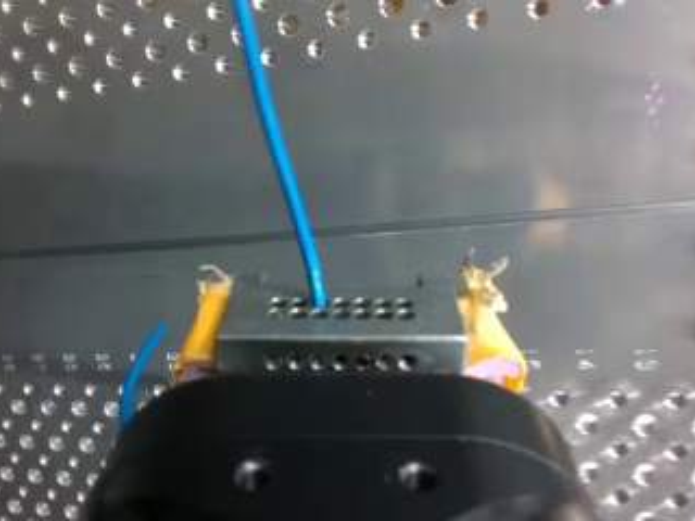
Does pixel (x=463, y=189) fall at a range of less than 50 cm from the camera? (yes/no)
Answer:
Yes.
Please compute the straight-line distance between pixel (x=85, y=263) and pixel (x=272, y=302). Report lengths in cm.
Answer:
The estimated distance from pixel (x=272, y=302) to pixel (x=85, y=263) is 22.7 cm.
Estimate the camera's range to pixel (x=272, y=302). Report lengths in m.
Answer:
From the viewpoint of this photo, pixel (x=272, y=302) is 0.114 m away.
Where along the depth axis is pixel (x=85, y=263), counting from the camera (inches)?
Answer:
Pixel (x=85, y=263) appears at a camera distance of 12.2 in.
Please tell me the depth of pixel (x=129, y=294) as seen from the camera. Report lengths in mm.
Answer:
The z-distance from the camera to pixel (x=129, y=294) is 306 mm.
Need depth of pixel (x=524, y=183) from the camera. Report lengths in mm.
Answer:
Measured from the camera, pixel (x=524, y=183) is 236 mm away.
